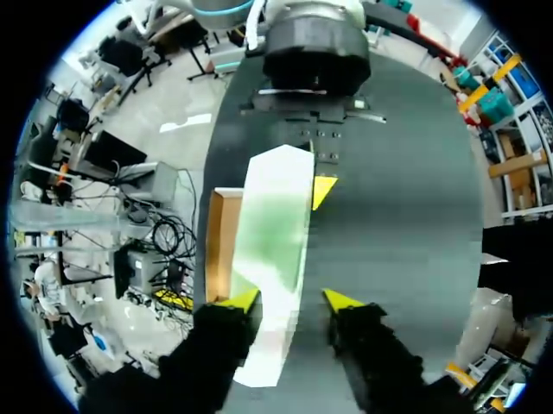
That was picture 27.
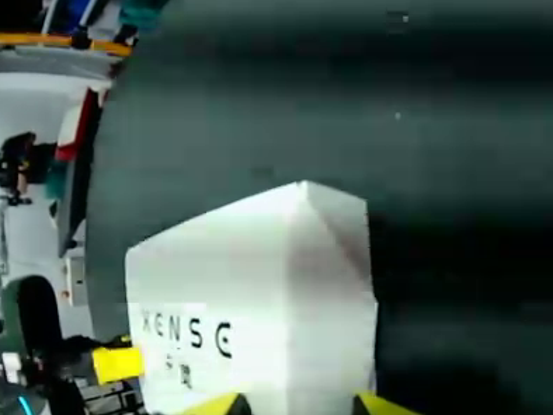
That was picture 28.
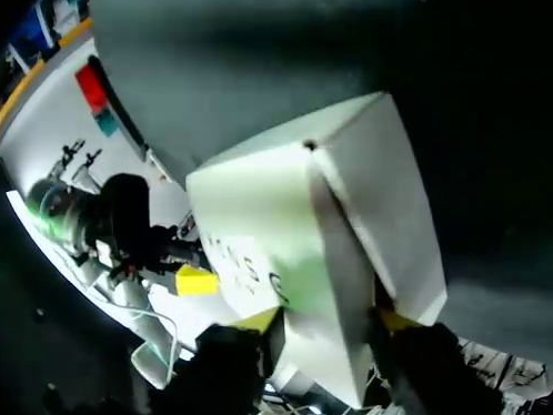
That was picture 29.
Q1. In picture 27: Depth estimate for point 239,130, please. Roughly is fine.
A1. 32cm

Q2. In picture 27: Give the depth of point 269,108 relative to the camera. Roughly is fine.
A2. 14cm

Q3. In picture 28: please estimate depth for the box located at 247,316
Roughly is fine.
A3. 11cm

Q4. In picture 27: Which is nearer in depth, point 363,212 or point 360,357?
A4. Point 360,357

